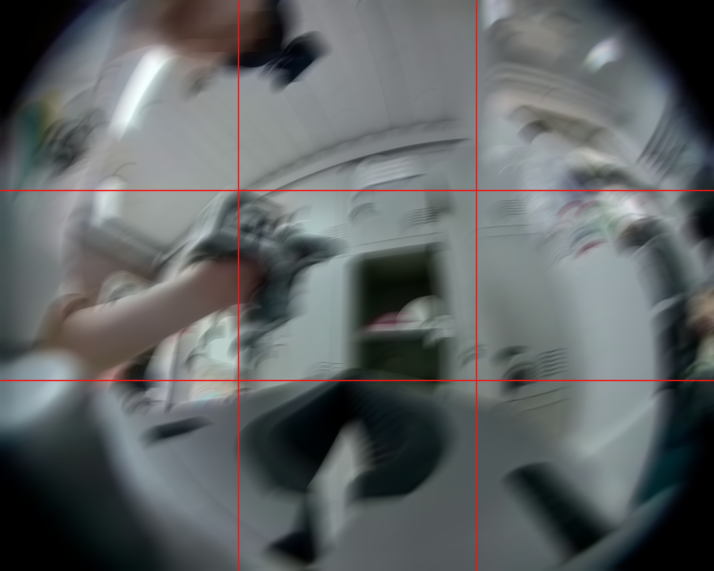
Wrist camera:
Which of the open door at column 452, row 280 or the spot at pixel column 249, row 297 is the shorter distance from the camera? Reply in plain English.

The spot at pixel column 249, row 297.

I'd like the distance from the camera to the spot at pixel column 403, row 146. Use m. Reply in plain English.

1.221 m or so.

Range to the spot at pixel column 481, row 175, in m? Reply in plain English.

About 0.452 m.

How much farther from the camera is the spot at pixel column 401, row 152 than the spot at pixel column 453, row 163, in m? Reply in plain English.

The spot at pixel column 401, row 152 sits 0.752 m further back.

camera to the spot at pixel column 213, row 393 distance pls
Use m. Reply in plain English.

Depth: 1.455 m.

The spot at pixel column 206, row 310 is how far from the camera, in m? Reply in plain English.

0.148 m, roughly.

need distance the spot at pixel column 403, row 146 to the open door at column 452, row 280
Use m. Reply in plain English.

The distance is about 1.629 m.

